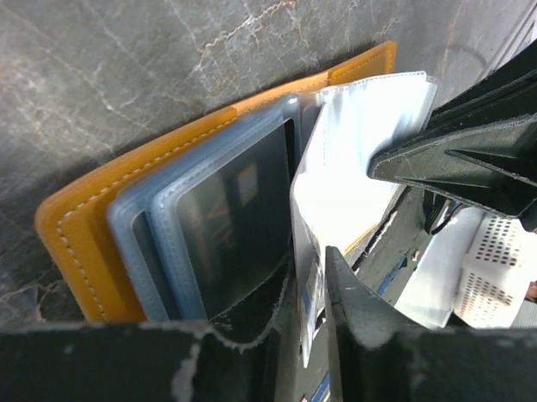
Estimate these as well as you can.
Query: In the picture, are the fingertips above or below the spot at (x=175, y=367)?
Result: above
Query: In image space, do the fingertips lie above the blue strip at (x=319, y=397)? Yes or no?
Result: yes
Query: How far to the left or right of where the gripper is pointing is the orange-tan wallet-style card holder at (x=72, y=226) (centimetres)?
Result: left: 4.7
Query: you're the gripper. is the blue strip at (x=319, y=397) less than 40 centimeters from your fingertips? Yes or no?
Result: yes
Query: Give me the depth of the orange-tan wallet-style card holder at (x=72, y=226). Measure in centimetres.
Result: 7.5
